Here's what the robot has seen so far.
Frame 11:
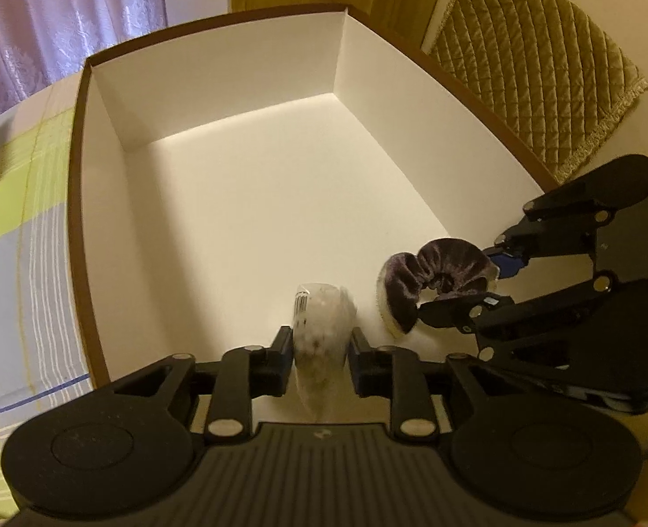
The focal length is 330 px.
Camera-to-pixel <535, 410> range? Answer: 5.8 centimeters
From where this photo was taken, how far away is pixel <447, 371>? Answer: 9.1 centimeters
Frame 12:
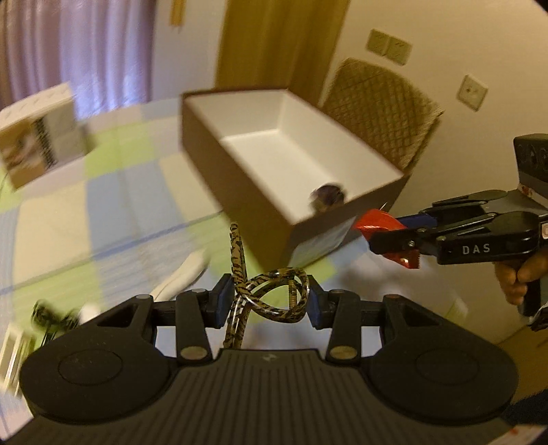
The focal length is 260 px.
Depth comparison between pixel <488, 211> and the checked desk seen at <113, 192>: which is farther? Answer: the checked desk seen at <113, 192>
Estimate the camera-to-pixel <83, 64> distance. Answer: 90.2 centimeters
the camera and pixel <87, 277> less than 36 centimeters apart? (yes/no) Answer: yes
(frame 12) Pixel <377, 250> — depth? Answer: 20.8 centimeters
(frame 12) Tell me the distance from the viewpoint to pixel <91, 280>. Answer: 26.0 centimeters
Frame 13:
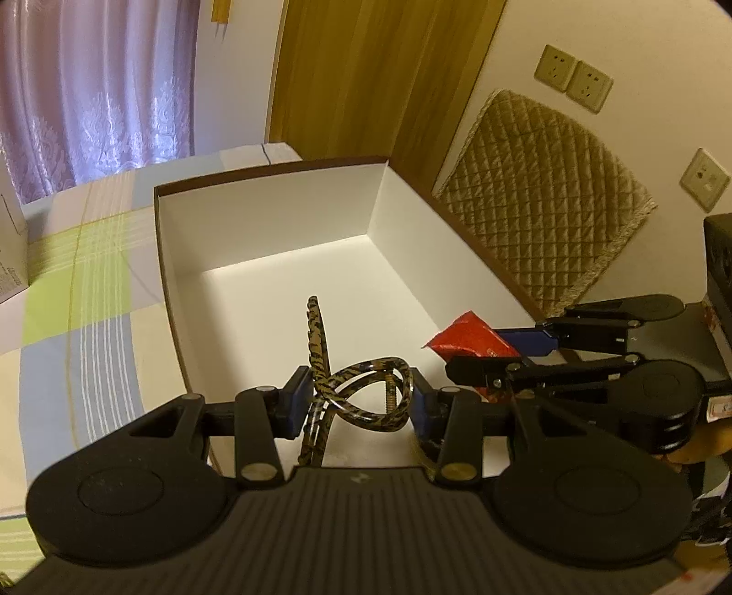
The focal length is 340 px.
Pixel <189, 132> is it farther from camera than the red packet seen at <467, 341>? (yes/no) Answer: yes
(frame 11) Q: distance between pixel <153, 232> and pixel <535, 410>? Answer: 26.6 centimeters
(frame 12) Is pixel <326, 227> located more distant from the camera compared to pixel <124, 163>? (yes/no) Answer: no
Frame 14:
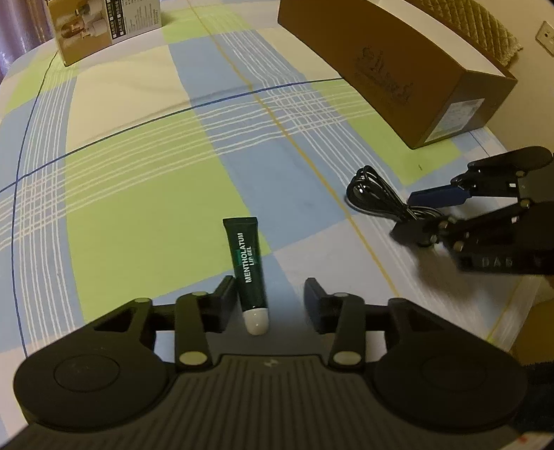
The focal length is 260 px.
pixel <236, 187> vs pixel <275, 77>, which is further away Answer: pixel <275, 77>
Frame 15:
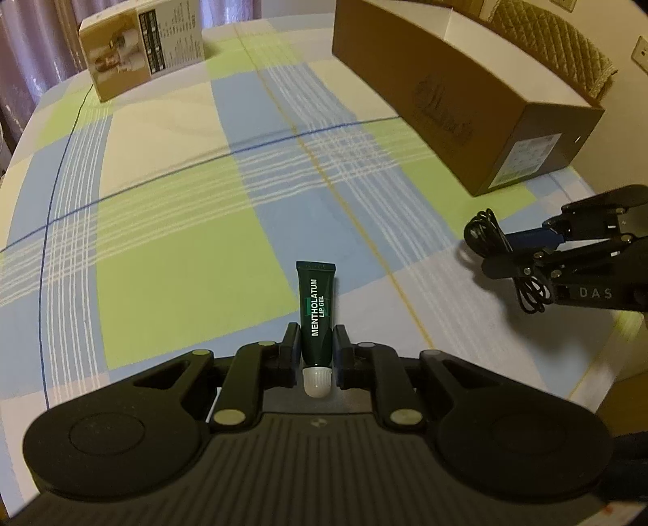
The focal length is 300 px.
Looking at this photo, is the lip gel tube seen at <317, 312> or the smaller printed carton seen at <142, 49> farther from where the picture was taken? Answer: the smaller printed carton
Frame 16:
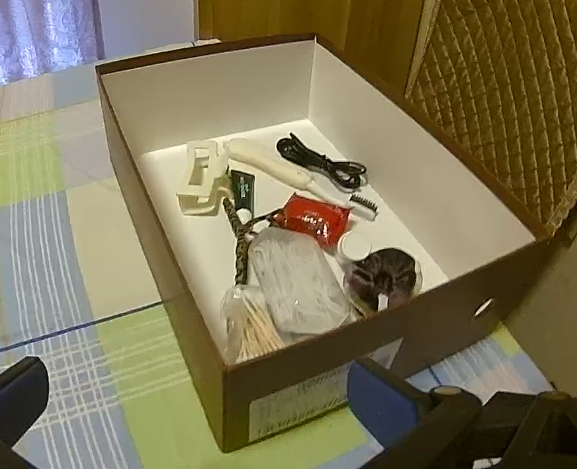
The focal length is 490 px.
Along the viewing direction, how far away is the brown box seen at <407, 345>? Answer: 30.5 centimeters
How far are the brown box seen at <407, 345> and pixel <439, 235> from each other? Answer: 15.7 centimeters
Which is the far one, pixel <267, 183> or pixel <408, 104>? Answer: pixel <267, 183>
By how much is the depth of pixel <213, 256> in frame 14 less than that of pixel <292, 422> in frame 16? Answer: 13.2 centimeters
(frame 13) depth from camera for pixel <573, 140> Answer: 52.2 centimeters
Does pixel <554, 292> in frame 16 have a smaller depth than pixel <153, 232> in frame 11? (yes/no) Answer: no
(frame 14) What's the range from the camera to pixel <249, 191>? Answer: 20.7 centimeters
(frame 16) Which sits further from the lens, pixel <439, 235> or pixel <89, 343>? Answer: pixel <439, 235>
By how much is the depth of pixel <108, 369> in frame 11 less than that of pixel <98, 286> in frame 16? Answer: 29.4 centimeters
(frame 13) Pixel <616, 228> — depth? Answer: 48.2 centimeters
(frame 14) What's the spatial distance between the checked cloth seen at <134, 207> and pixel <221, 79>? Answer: 18.4 centimeters
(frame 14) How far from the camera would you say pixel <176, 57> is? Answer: 28.5 centimeters
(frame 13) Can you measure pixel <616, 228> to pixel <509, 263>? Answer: 26.3 centimeters
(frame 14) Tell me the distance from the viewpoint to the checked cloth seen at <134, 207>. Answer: 18.7 centimeters
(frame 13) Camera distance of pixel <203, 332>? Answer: 29.5 centimeters
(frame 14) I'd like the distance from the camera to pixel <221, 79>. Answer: 27.1 centimeters
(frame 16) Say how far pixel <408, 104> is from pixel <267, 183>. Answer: 16.5 centimeters
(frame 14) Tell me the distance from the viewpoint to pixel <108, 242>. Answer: 17.0 centimeters
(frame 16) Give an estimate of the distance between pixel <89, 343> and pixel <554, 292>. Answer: 86.8 centimeters
